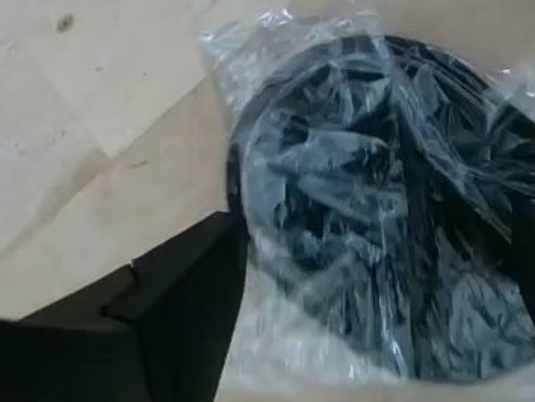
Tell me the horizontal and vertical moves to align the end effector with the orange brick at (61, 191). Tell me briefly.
I'd need a view that shows the orange brick, and this one doesn't.

